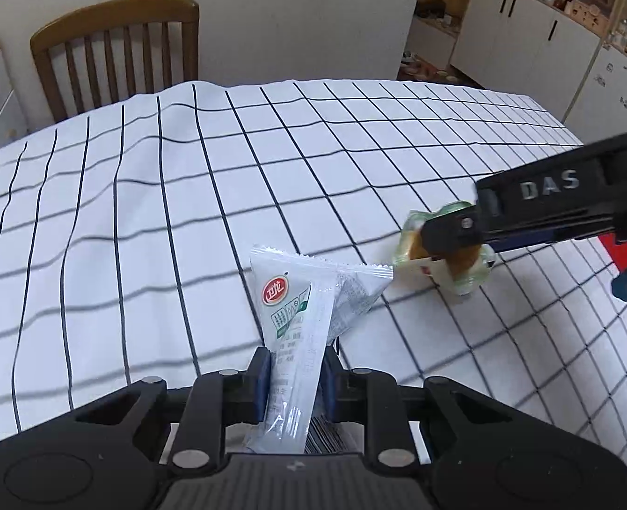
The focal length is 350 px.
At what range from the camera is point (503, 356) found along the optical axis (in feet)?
0.638

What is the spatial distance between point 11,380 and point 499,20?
8.536ft

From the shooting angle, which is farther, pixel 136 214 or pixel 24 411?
pixel 136 214

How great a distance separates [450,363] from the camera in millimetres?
188

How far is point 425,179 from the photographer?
28.9 cm

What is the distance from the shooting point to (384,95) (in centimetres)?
37.9

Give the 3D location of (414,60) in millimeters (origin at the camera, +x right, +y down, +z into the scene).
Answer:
(797, -1514, 2352)

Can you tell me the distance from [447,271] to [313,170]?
0.447 ft

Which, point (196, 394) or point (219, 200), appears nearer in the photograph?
point (196, 394)

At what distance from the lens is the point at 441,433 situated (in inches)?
2.88

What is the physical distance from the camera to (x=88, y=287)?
17.8cm

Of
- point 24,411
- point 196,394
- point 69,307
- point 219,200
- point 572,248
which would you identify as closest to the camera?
point 196,394

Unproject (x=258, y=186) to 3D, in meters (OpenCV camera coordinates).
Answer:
(-0.040, -0.050, 0.252)

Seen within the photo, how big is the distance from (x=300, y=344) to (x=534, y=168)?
4.08 inches

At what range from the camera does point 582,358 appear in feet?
0.658

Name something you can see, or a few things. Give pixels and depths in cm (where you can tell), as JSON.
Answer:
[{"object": "white snack packet", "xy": [298, 316], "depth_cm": 13.7}, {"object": "wooden chair", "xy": [119, 15], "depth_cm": 59.5}, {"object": "clear green-edged wrapper", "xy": [443, 260]}, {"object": "checked tablecloth", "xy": [111, 241], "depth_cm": 20.0}]

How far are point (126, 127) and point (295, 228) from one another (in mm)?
192

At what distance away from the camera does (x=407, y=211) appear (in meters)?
0.259
